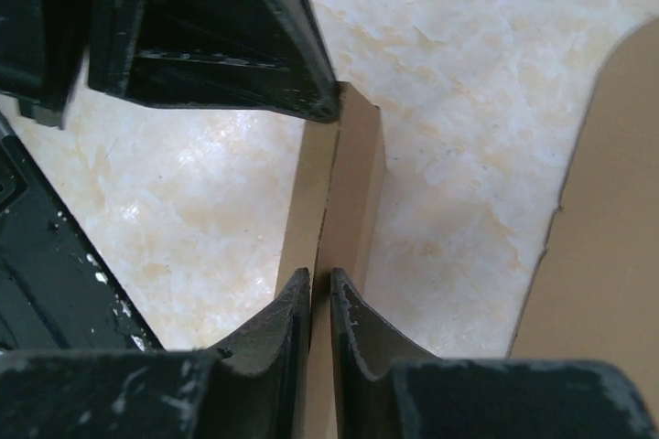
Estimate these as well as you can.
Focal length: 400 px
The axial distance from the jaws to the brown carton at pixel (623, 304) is 2 inches.
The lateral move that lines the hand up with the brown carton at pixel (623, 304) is 8 inches right.
